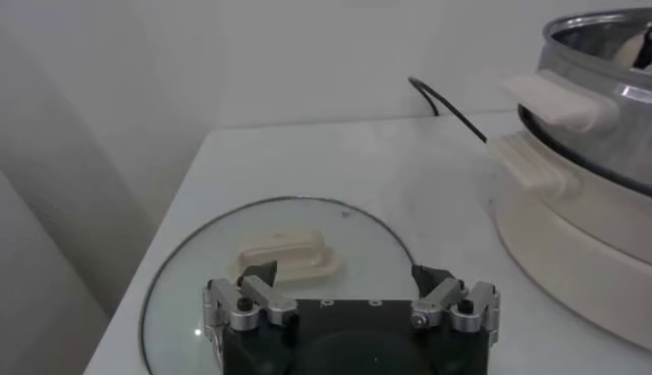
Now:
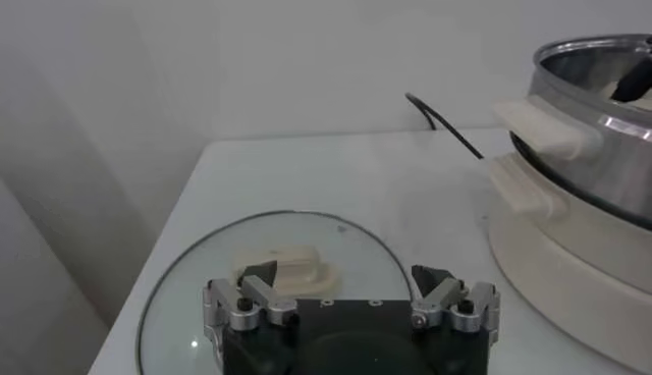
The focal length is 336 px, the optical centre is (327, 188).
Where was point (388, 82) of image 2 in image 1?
[390, 66]
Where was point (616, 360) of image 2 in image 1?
[630, 339]
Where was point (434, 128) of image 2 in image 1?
[437, 114]
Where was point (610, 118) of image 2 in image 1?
[627, 87]
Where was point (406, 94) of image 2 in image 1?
[409, 77]
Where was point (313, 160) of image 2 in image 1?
[315, 147]
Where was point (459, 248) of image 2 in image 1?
[466, 231]
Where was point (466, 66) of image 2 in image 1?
[469, 49]
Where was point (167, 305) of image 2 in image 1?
[169, 291]
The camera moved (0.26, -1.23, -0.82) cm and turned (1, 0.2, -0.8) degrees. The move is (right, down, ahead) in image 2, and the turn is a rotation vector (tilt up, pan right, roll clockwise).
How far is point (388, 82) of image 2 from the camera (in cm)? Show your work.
In image 1: (390, 66)
Lens distortion: small
Without the rotation = (390, 66) rotated by (-1, -0.2, 0.8) degrees = (390, 74)
Parallax in y = 74 - 82 = -8 px, too small to triangulate
Depth ≈ 61.6 cm
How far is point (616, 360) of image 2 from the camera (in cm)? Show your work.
In image 1: (630, 339)
Lens distortion: small
Without the rotation = (630, 339) rotated by (-1, -0.2, 0.8) degrees = (628, 350)
Parallax in x = 628 - 616 = 12 px
Pixels from centre = 628 - 327 = 301 px
Depth = (focal length · move right - pixels from centre · move ahead) / parallax = (336 · 0.26 - 301 · (-0.82)) / 12 = (87.36 - (-246.82)) / 12 = 334.18 / 12 = 27.8 cm
